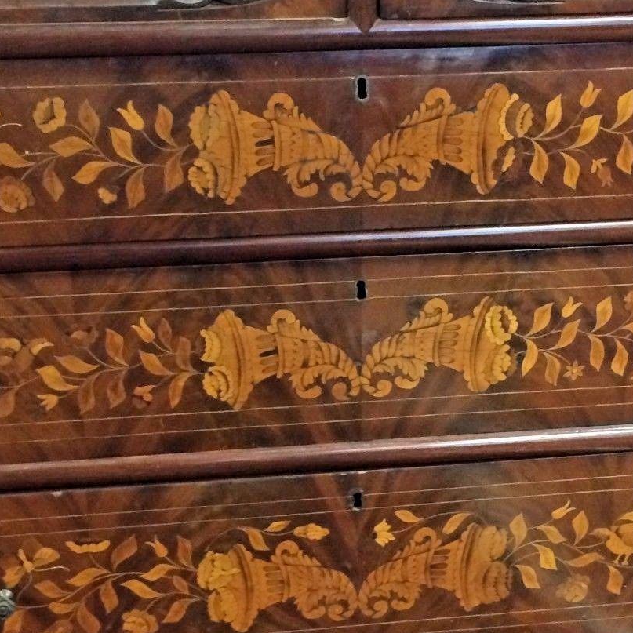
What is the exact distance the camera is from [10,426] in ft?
4.01

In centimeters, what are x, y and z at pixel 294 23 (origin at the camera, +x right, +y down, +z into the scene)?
(-2, -26, 112)

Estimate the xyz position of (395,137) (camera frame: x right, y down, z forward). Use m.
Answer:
(0.07, -0.16, 1.16)

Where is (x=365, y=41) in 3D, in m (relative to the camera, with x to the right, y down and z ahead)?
(0.04, -0.24, 1.13)

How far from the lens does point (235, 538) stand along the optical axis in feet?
4.19

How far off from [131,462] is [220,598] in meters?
0.18

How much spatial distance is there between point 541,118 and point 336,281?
246 mm

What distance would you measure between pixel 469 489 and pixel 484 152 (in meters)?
0.35

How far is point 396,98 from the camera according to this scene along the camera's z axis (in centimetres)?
115

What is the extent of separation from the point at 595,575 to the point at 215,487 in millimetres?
421

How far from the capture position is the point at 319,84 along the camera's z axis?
114 centimetres

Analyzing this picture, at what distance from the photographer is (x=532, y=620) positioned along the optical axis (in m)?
1.35

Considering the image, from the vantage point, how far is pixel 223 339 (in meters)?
1.21

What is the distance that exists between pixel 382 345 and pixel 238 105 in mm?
271

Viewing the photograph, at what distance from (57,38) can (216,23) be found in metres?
0.14

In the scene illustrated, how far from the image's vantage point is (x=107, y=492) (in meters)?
1.25

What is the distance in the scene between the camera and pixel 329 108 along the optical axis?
115 cm

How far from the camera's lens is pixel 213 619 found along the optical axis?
131 centimetres
